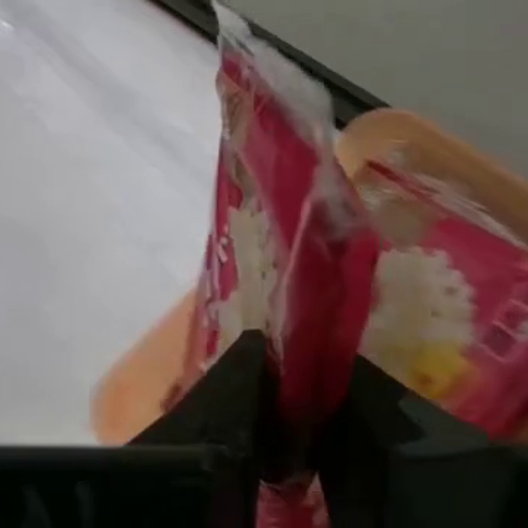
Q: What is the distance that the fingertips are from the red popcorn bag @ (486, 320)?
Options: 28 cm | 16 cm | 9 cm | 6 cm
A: 9 cm
